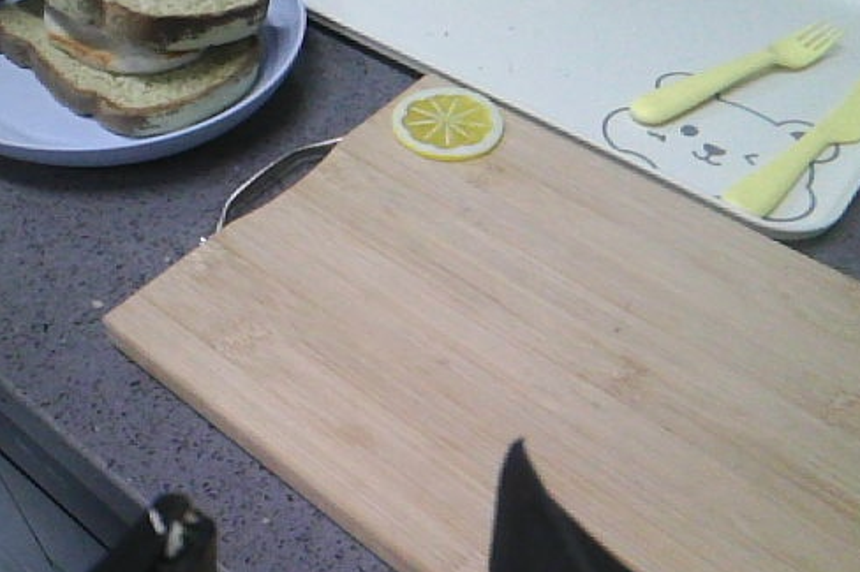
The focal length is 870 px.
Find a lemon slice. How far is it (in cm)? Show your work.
Pixel: (448, 124)
Edge pixels: (392, 123), (503, 123)
Size in pixels = 503 - 392 = 111 px
Real size ≈ 5.8 cm
Depth = focal length × real size / size in pixels = 870 × 5.8 / 111 = 45.5 cm
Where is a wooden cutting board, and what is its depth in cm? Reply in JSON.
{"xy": [413, 315], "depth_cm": 37.6}
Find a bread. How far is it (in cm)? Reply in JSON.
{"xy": [138, 106], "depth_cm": 45.5}
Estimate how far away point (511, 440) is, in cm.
33.7
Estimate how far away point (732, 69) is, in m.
0.500
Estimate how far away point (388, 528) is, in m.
0.313
